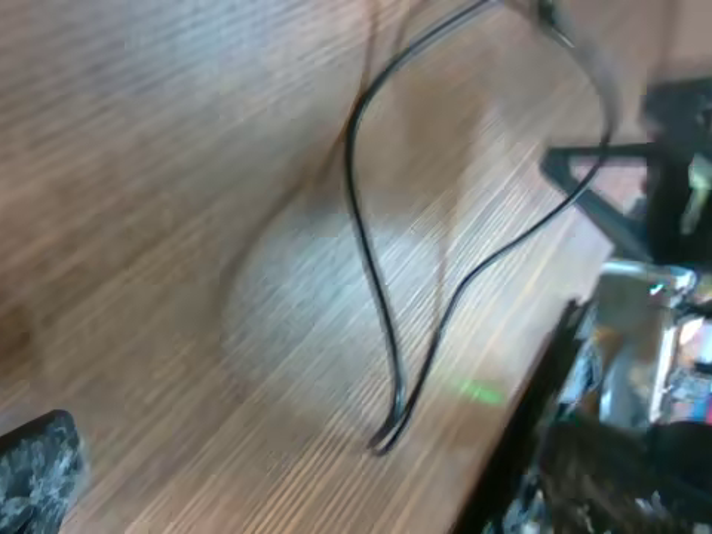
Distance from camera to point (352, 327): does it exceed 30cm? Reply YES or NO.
NO
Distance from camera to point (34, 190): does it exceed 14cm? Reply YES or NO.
NO
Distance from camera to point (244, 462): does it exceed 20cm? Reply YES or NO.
NO
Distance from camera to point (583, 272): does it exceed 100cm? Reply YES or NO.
NO
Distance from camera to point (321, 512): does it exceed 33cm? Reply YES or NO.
NO
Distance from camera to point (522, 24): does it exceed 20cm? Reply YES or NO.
YES
